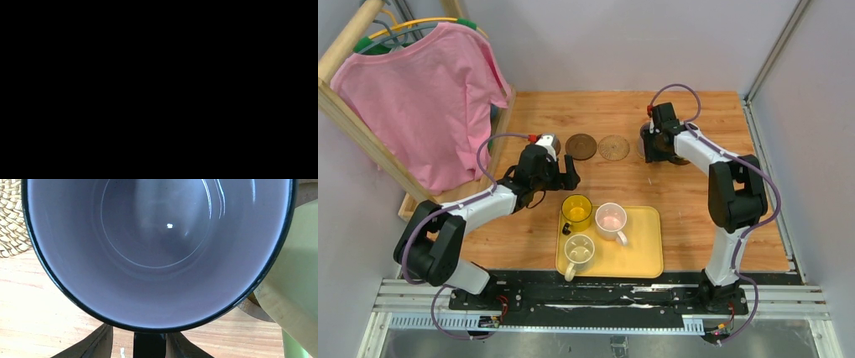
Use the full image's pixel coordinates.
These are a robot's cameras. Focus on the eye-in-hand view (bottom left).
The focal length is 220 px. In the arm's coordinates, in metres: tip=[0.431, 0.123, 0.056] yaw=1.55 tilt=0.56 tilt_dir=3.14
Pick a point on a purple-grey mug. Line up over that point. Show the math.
Purple-grey mug: pixel (155, 233)
Where the gripper would land: (138, 329)
Error right in the image: about 0.011 m
Error up in the image: about 0.061 m
Image right, in the arm's axes = (cos(yaw), sin(yaw)) = (cos(1.55), sin(1.55)) = (0.021, 1.000)
Image up, in the arm's axes = (-sin(yaw), cos(yaw)) = (-1.000, 0.021)
Move = error right * image right + error up * image up = 0.011 * (0.021, 1.000) + 0.061 * (-1.000, 0.021) = (-0.061, 0.012) m
Goal = tip + move = (0.431, 0.123) + (-0.061, 0.012) = (0.370, 0.135) m
Length of the move = sqrt((-0.061)^2 + 0.012^2) = 0.062 m
Lined up before the move (within 0.02 m)? 0.062 >= 0.02, so no
